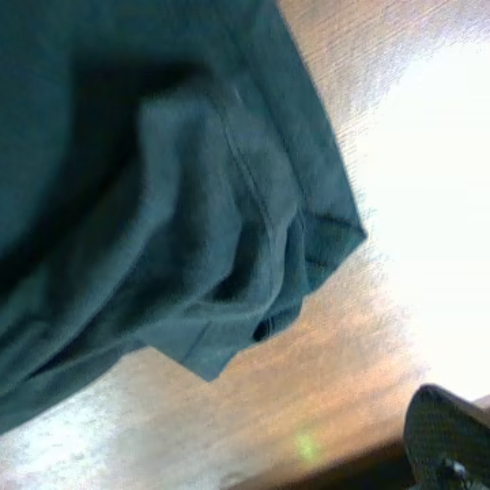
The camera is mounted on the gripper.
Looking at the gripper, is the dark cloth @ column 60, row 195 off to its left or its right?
Left
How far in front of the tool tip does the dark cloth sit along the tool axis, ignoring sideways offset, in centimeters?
15.0cm
